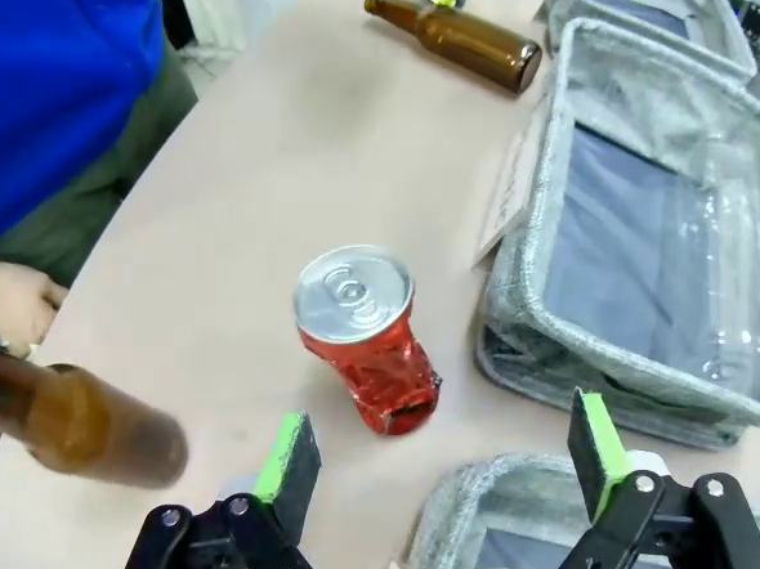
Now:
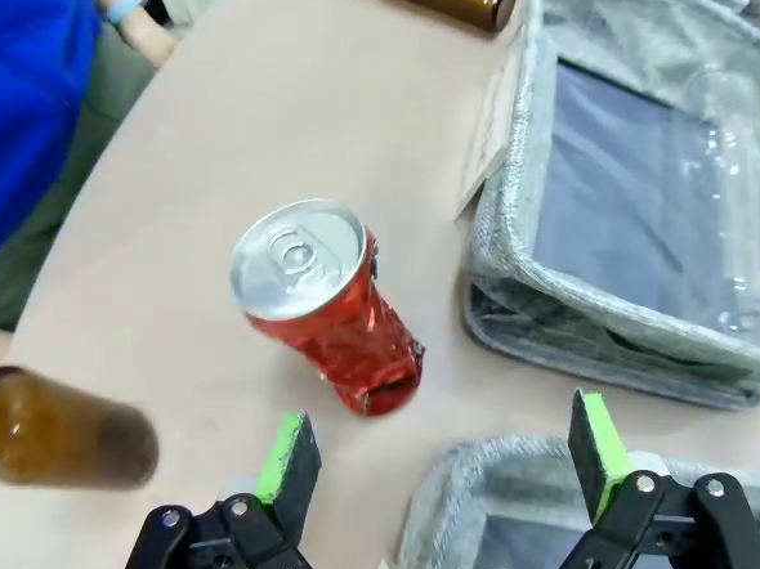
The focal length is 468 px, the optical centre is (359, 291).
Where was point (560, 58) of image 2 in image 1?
[577, 122]
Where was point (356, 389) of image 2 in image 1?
[381, 410]
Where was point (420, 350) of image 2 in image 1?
[438, 381]
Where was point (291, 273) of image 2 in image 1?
[346, 306]
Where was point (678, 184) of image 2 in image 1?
[675, 245]
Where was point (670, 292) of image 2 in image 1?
[660, 342]
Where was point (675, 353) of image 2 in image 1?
[660, 395]
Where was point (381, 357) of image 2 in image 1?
[408, 383]
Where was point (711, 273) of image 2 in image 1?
[699, 327]
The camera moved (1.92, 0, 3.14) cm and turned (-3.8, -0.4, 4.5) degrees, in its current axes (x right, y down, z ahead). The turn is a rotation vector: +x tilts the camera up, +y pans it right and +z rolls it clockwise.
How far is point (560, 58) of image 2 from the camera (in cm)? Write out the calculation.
Match in image 1: (577, 122)
Lens distortion: too large to triangulate
Depth ≈ 32.7 cm
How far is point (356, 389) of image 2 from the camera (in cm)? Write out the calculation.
Match in image 1: (381, 410)
Lens distortion: small
Without the rotation = (381, 410) rotated by (3.8, 0.4, -4.5) degrees = (392, 375)
Disparity in x = 392 − 356 = 36 px
Pixels from centre = 392 − 359 = 33 px
Depth = (focal length × move right − pixels from centre × move ahead) ÷ disparity = (468 × 1.92 − 33 × 3.14) ÷ 36 = (898.56 − 103.62) ÷ 36 = 794.94 ÷ 36 = 22.1 cm
